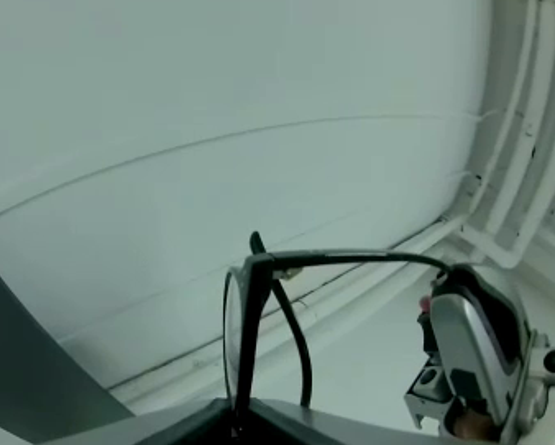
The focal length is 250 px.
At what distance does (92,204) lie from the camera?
31.9 cm

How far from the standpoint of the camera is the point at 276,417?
0.073m

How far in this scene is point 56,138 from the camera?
260mm

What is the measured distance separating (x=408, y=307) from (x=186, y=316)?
3.637 feet

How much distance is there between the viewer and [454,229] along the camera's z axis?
53.02 inches

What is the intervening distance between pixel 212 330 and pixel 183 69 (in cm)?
57.4

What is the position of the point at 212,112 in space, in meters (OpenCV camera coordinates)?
(-0.100, -0.183, 0.395)

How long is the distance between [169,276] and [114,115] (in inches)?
11.98

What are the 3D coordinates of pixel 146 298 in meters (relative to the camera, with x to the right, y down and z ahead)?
(-0.260, 0.144, 0.433)

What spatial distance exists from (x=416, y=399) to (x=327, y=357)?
84.2 centimetres

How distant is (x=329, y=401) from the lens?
775 mm

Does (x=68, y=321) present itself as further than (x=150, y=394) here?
No

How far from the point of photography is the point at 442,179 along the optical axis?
45.37 inches

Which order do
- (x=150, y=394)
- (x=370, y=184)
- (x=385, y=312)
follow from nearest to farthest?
1. (x=150, y=394)
2. (x=370, y=184)
3. (x=385, y=312)

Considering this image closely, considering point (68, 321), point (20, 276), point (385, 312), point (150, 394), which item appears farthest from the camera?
point (385, 312)

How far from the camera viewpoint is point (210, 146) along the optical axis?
0.416 m

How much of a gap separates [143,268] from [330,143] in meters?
0.490

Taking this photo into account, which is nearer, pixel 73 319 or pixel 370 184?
pixel 73 319

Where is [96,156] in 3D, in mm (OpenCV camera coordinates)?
(-252, -107, 304)

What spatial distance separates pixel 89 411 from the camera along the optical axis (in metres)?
0.292

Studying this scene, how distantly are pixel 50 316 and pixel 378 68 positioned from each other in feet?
2.967

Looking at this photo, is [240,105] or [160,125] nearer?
[160,125]

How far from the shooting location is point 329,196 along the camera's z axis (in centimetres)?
66.8
